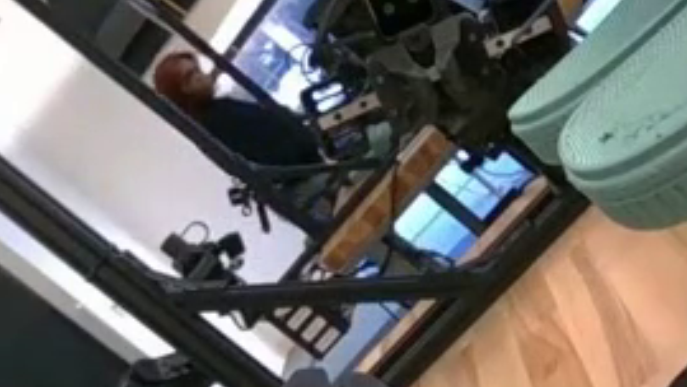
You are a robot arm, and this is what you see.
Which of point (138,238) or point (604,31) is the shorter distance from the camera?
Point (604,31), it seems.

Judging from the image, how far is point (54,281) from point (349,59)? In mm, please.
Approximately 3160 mm.

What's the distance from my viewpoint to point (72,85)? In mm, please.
4033 mm, roughly.

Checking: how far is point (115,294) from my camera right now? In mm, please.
792 mm, roughly.

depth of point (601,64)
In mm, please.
Its depth is about 293 mm.

